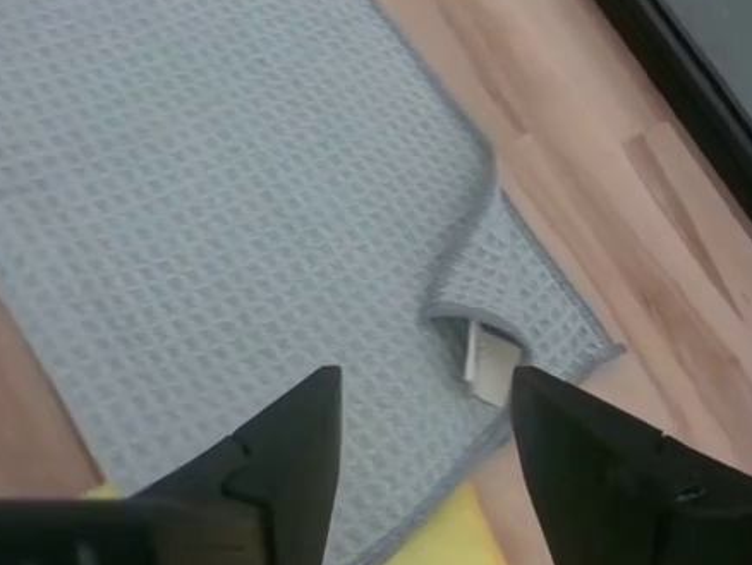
### Is the small white tag at 493,361 located on the left relative to the gripper in this image? Answer yes or no.
No

### What's the approach distance from the fingertips to the small white tag at 493,361?
4.2 in

